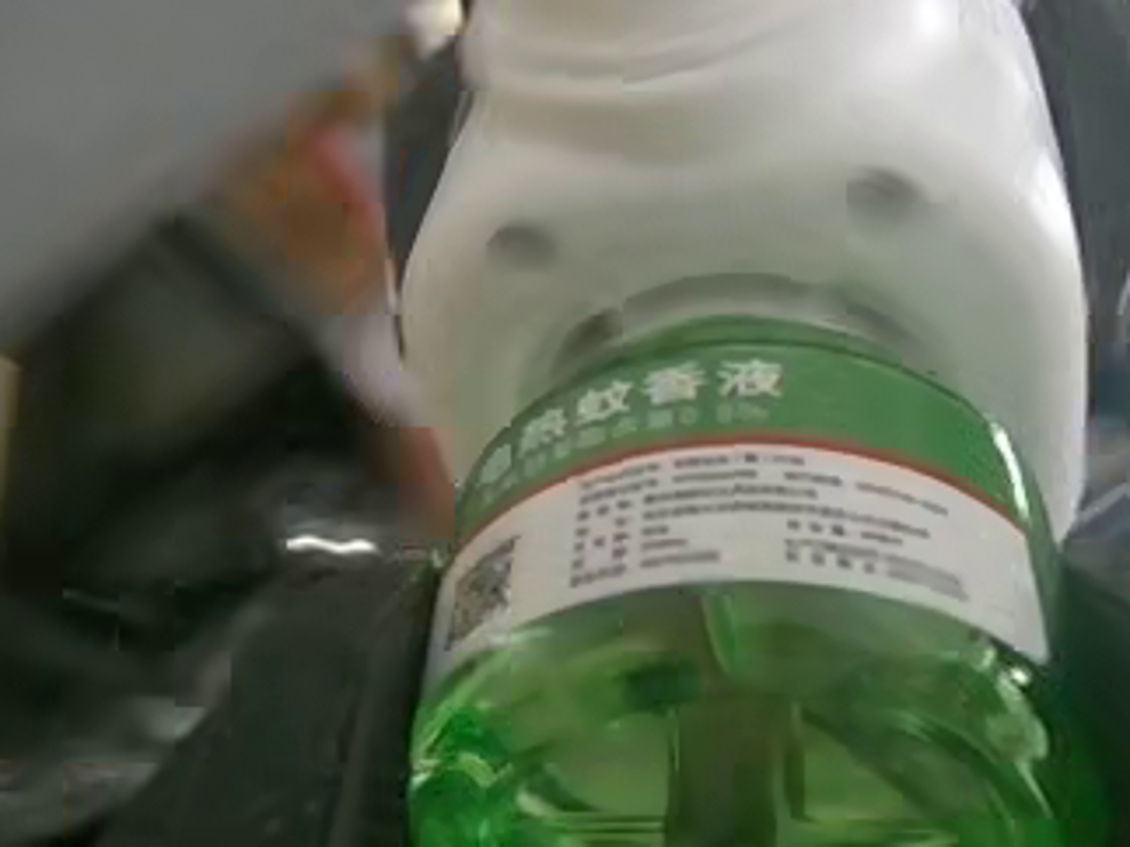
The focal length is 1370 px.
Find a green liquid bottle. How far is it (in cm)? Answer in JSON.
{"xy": [750, 761], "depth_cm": 7.7}
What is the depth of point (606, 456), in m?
0.081
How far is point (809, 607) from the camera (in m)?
0.072
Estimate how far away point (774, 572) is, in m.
0.072
